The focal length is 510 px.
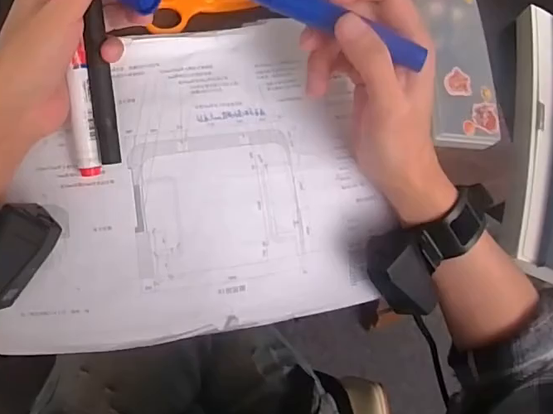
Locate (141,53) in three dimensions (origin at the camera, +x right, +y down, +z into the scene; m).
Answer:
(-0.092, -0.105, 0.328)

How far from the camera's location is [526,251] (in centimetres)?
47.2

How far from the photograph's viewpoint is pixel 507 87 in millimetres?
569

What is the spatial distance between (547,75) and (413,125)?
0.356 metres

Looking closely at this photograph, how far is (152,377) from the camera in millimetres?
440

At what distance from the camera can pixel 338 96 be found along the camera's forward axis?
1.171 feet

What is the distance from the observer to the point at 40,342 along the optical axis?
28.6cm

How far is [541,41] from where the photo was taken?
0.534m

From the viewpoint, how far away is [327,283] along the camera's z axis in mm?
344

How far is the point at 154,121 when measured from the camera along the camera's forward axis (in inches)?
12.64

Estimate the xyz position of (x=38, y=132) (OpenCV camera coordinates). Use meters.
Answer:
(-0.133, -0.040, 0.262)

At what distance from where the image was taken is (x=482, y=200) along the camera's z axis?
33.1 cm

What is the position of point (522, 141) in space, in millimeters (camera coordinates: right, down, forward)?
(270, -50, 503)
